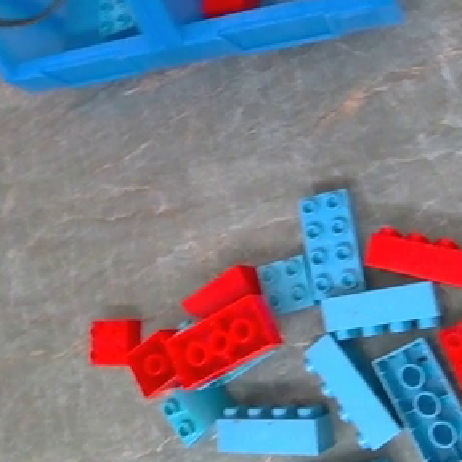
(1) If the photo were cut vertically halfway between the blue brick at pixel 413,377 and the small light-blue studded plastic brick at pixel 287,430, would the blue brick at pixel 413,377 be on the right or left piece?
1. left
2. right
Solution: 2
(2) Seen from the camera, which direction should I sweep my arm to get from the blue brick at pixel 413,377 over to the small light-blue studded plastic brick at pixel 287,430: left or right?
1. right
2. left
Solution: 2
